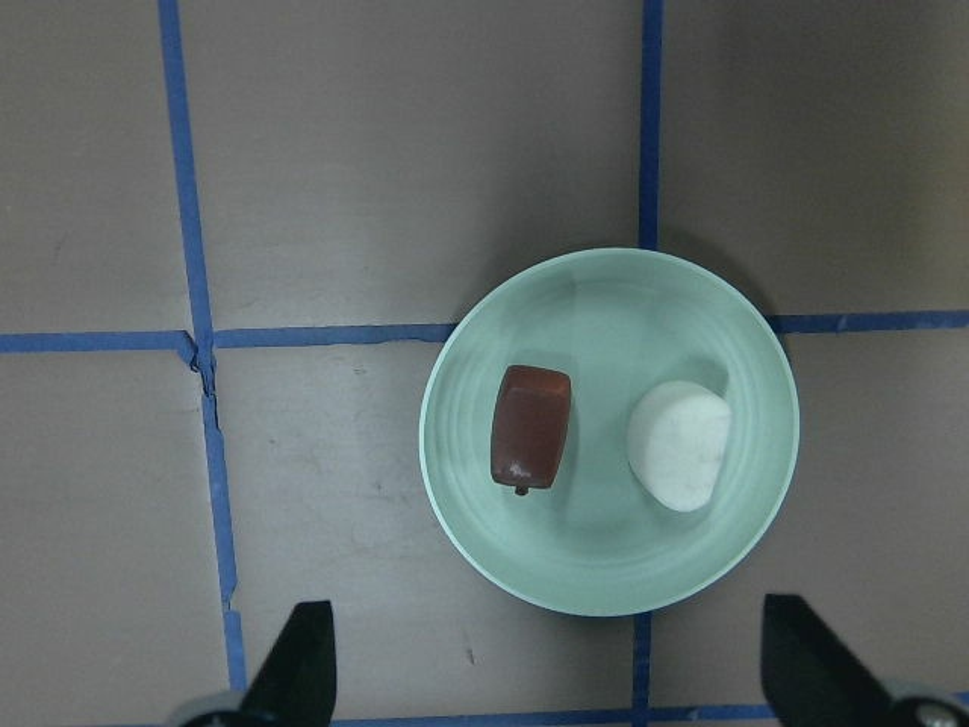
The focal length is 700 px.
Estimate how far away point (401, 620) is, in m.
0.412
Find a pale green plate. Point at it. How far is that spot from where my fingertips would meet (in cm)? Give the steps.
Where the fingertips would meet: at (543, 618), depth ≈ 16.0 cm
Pale green plate: at (627, 321), depth ≈ 37.4 cm
Forward = object depth - fingertip depth = 37.4 - 16.0 = 21.4 cm
Right of the fingertips ≈ 6.2 cm
Down from the fingertips ≈ -8.1 cm
Distance = √(forward² + right² + down²) = √(21.4² + 6.2² + (-8.1)²) = 23.7 cm
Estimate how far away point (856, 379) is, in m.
0.389
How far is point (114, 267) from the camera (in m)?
0.365
